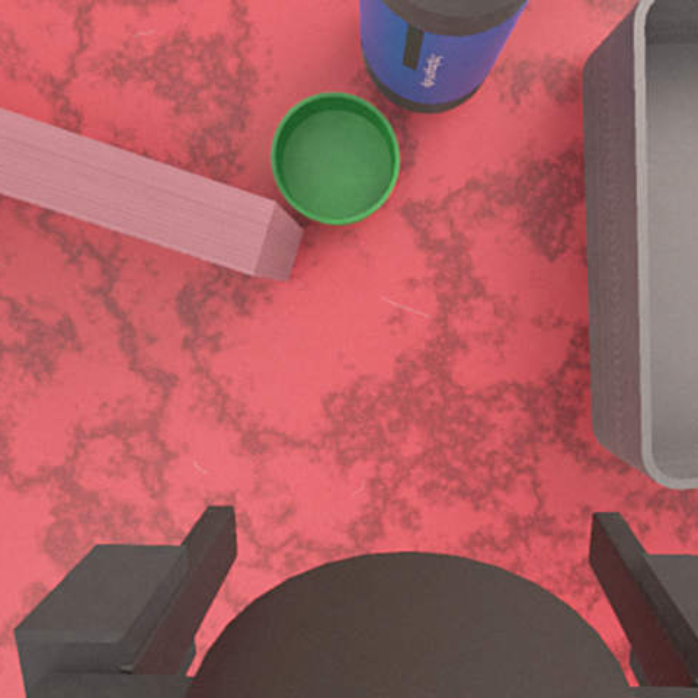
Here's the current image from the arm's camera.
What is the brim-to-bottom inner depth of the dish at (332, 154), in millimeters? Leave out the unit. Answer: 15
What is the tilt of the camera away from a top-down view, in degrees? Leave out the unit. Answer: 6
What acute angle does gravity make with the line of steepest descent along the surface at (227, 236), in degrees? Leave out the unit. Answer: 90
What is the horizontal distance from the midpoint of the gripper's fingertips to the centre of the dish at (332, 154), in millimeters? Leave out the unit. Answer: 118
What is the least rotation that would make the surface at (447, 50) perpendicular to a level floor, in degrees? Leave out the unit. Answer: 0
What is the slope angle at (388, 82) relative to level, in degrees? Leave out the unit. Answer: 90
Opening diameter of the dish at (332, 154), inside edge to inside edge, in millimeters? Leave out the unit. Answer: 55
